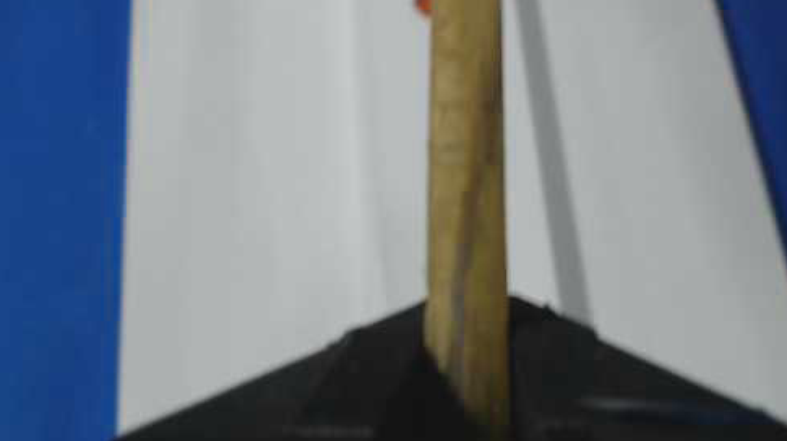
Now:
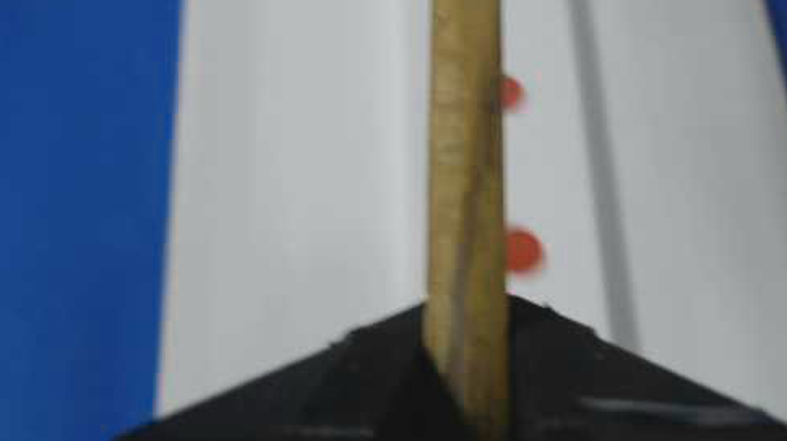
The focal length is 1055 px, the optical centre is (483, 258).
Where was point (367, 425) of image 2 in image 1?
on the gripper
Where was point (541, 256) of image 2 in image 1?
hidden
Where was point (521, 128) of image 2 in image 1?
hidden
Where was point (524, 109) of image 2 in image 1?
hidden
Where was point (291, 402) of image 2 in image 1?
on the gripper
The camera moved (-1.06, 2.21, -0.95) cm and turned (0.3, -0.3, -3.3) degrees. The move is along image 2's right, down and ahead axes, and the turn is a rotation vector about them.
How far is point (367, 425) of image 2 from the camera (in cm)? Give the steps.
Same point in image 1: it moves with the camera, so can't triangulate
Depth by eye ≈ 8.4 cm
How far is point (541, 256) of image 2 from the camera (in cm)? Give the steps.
Same point in image 1: hidden, so can't triangulate
Depth by eye ≈ 33.9 cm
